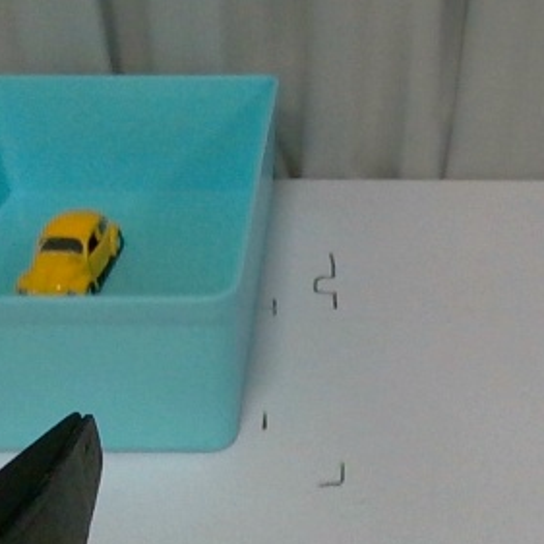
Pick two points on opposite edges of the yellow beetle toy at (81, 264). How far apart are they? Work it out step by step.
Physical size ≈ 5.0 cm
Opposite edges: (38, 242), (105, 277)
Size in pixels = √((105 − 38)² + (277 − 242)²) = 76 px
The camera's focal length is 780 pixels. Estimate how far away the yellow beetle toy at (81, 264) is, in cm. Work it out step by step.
Depth = focal length × physical size ÷ size in pixels = 780 × 5.0 ÷ 76 = 51.3 cm
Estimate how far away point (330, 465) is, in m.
0.43
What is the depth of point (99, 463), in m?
0.11
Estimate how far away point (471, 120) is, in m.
0.62
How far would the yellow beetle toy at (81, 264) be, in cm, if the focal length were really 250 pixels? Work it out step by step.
Depth = focal length × physical size ÷ size in pixels = 250 × 5.0 ÷ 76 = 16.4 cm
